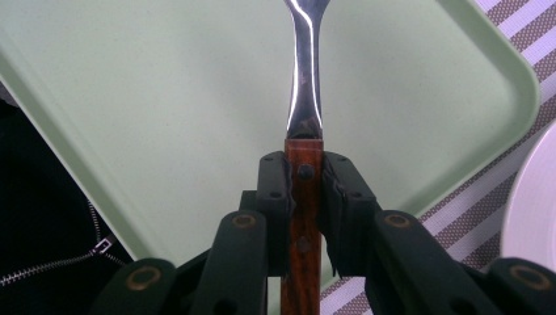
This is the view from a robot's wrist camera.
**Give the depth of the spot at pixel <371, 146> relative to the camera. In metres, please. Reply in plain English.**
The camera sees the spot at pixel <371, 146> at a depth of 0.188 metres.

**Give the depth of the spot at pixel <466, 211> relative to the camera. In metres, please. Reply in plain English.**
The camera sees the spot at pixel <466, 211> at a depth of 0.187 metres.

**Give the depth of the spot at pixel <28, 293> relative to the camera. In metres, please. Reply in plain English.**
The camera sees the spot at pixel <28, 293> at a depth of 0.206 metres.

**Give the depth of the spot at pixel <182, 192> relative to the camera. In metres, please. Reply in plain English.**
The camera sees the spot at pixel <182, 192> at a depth of 0.195 metres.

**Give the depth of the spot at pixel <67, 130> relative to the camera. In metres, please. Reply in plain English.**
The camera sees the spot at pixel <67, 130> at a depth of 0.200 metres.

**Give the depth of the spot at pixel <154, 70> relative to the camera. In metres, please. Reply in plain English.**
The camera sees the spot at pixel <154, 70> at a depth of 0.199 metres.

